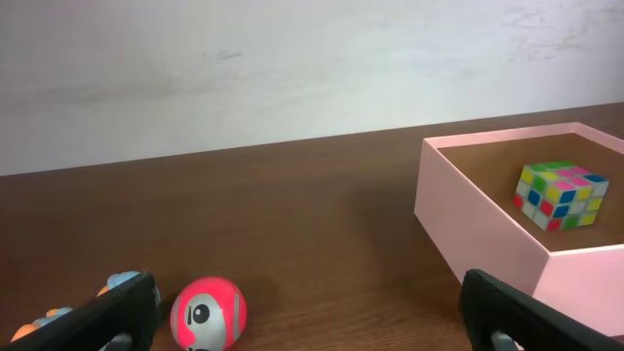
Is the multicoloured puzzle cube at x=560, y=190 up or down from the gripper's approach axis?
down
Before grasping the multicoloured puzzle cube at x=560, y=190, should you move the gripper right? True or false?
true
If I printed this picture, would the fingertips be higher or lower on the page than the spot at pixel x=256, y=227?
lower
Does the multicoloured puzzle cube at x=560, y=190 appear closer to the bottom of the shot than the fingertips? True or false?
false
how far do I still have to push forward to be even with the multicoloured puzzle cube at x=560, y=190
20.9 cm
